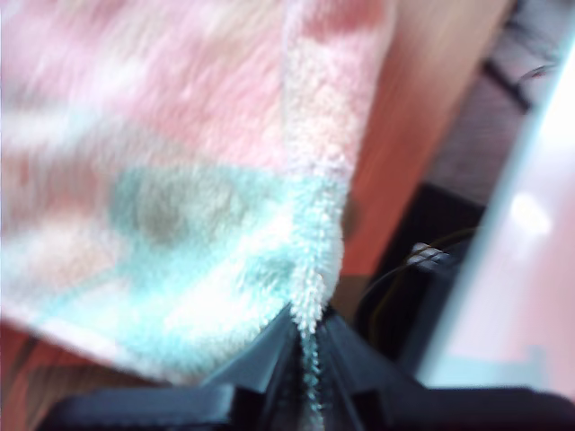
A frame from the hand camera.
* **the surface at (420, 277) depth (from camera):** 5.9 inches.
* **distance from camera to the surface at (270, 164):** 5.8 inches.
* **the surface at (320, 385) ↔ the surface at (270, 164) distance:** 3.0 inches.
